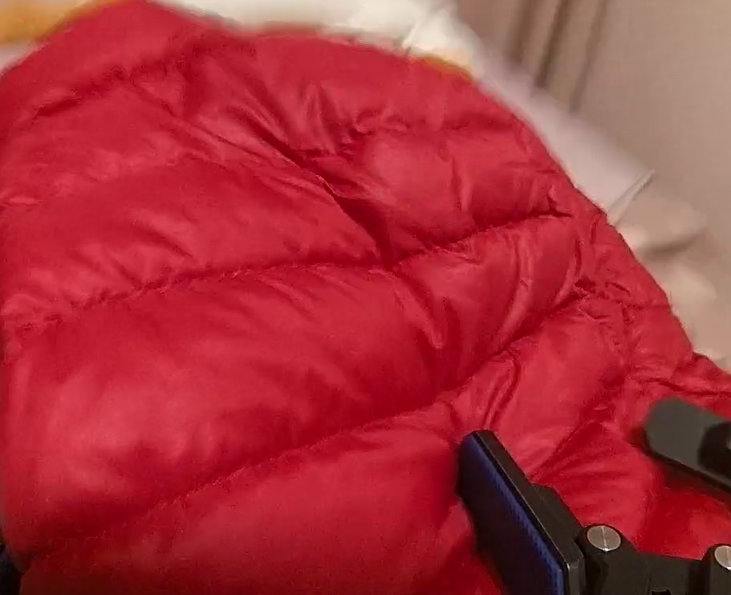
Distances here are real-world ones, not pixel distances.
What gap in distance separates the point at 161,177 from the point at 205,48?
4.5cm

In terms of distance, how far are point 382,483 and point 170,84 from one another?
10.0cm

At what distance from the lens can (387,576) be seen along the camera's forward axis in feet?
0.24

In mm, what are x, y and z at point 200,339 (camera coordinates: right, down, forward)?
(-26, 7, 76)

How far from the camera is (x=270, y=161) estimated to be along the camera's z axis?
0.11 meters

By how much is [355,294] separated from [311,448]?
30 millimetres

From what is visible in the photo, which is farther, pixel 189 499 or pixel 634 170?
pixel 634 170

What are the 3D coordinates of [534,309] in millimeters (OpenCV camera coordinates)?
(45, 3, 125)

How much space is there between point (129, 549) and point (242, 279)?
0.05 m

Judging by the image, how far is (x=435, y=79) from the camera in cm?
13.5

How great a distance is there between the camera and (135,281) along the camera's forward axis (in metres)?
0.08

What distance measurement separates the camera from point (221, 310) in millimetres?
81

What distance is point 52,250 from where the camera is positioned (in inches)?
2.97

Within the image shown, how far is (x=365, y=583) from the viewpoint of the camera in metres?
0.07

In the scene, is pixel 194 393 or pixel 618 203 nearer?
pixel 194 393

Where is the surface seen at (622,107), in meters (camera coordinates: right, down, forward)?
(0.765, -0.536, 1.229)

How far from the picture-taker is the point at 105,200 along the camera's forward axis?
0.278 ft

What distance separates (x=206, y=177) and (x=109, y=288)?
3.2 cm

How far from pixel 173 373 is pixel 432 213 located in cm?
6.9

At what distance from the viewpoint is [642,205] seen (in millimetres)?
602

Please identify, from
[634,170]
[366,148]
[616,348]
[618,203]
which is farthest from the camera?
[634,170]

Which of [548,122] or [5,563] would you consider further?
[548,122]

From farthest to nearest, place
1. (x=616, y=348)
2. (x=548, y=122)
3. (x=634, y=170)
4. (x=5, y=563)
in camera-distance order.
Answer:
(x=548, y=122), (x=634, y=170), (x=616, y=348), (x=5, y=563)
